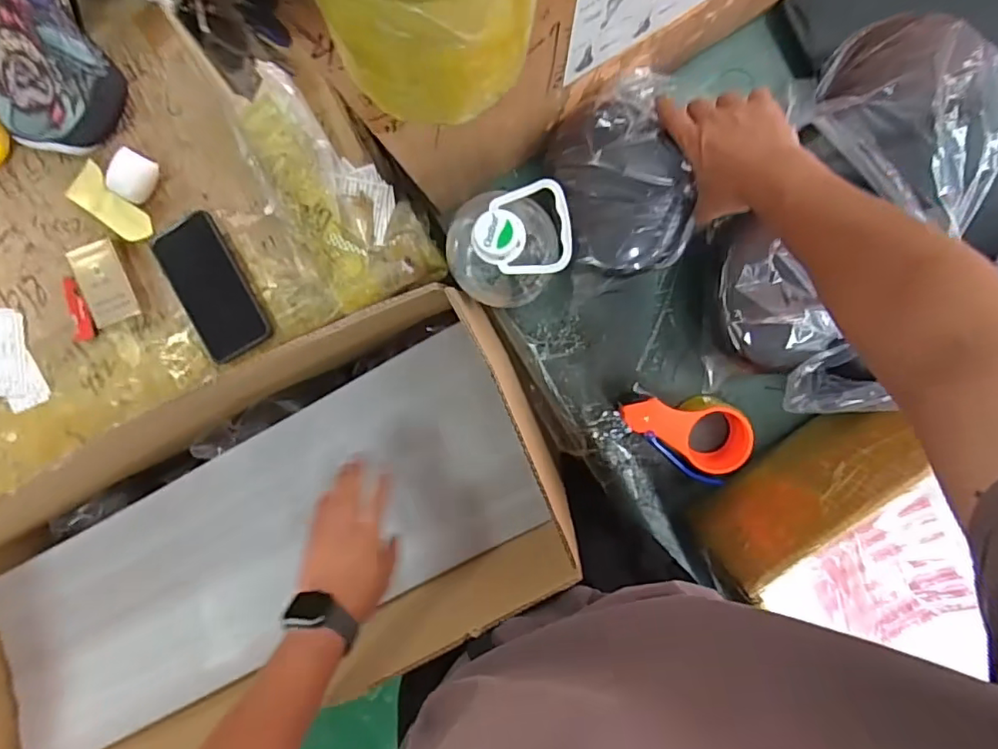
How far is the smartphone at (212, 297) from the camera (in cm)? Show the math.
Edges: (178, 223), (249, 352)
True span across the line of sight ~ 16.8 cm
Apparent span = sqrt((249 - 178)**2 + (352 - 223)**2) = 147 px
Focal length ~ 570 px
Depth = focal length * true span / apparent span = 570 * 16.8 / 147 = 65.1 cm
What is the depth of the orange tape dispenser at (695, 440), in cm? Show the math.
Edges: (636, 399), (733, 473)
True span across the line of sight ~ 15.0 cm
Apparent span = sqrt((733 - 636)**2 + (473 - 399)**2) = 122 px
Depth = focal length * true span / apparent span = 570 * 15.0 / 122 = 70.1 cm
